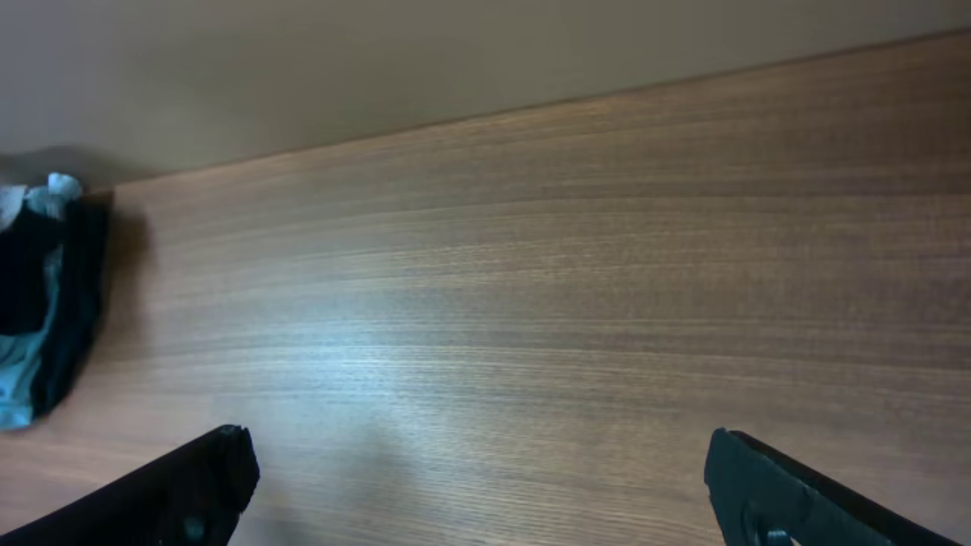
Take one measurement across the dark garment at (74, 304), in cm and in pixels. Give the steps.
Physical size ≈ 25.7 cm
Endpoints: (55, 404), (94, 203)
Size in the image = √((94 - 55)² + (404 - 203)²) = 205 px
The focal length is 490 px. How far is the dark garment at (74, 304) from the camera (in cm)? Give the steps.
Depth = focal length · physical size / size in the image = 490 · 25.7 / 205 = 61.4 cm
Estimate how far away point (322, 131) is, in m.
0.53
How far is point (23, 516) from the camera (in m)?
0.53
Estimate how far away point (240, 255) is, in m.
0.55
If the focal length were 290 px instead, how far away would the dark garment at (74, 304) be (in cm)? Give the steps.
Depth = focal length · physical size / size in the image = 290 · 25.7 / 205 = 36.4 cm
